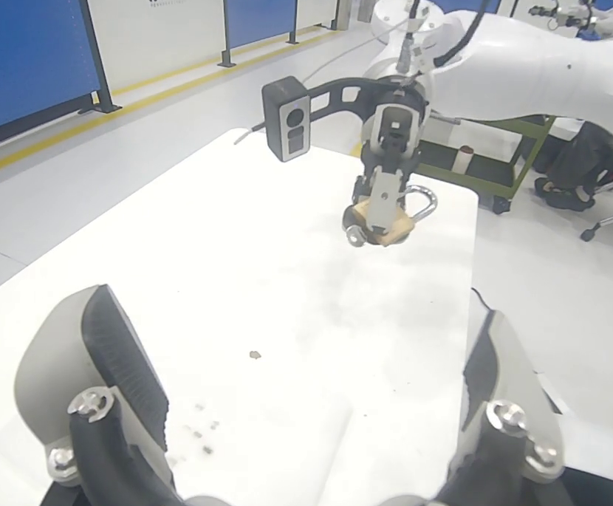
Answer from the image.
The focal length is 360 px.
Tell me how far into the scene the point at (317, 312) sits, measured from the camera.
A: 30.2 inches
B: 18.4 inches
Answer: B
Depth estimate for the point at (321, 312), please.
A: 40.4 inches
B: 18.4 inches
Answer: B
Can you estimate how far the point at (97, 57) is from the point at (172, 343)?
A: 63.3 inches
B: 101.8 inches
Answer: B
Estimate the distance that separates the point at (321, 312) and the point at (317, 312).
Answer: 0.2 inches
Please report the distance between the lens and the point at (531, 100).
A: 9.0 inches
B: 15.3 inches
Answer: B
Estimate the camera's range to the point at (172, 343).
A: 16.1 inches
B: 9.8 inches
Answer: A
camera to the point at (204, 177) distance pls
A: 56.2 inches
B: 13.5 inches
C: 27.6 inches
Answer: C
